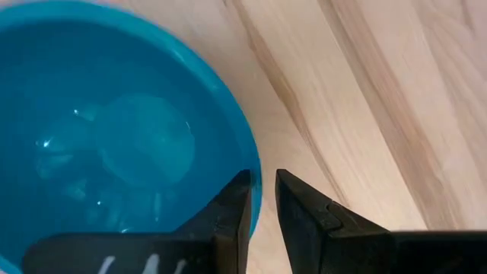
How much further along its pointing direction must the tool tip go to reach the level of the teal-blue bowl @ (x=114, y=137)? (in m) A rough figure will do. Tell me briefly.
0.06 m in the pointing direction.
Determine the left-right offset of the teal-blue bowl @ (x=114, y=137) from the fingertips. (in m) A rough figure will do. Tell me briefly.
About 0.10 m to the left.
